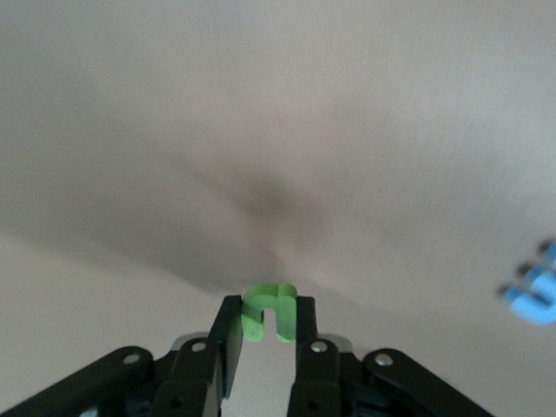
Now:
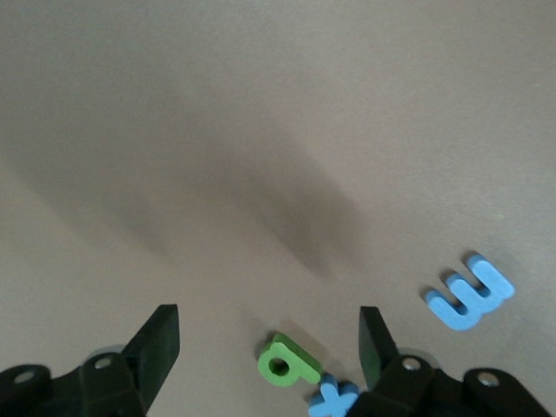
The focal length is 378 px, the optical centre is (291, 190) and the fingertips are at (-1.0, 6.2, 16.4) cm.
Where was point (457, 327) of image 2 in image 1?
[542, 321]
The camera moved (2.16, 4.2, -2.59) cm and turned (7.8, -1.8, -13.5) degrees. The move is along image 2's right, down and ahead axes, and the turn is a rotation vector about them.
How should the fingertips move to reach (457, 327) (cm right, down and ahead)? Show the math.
In image 1: (542, 321)
Lens distortion: small
Corrected for the turn = (542, 321) rotated by (-7.8, 1.8, 13.5) degrees = (531, 449)
Disparity in y = 449 - 327 = 122 px
Pixels from centre = 449 - 190 = 259 px
Depth = (focal length * move down - pixels from centre * move ahead) / disparity = (378 * 4.2 - 259 * (-2.59)) / 122 = (1587.6 - (-670.81)) / 122 = 2258.41 / 122 = 18.5 cm
Right of the camera = (x - centre x) * depth / focal length = (457 - 291) * 18.5 / 378 = 8.1 cm
Down from the camera = (y - centre y) * depth / focal length = (327 - 190) * 18.5 / 378 = 6.7 cm
Offset = (right, down, depth) - fingertips = (8.1, 6.7, 18.5) - (-1.0, 6.2, 16.4) = (9.1, 0.5, 2.1) cm
Between the fingers? no
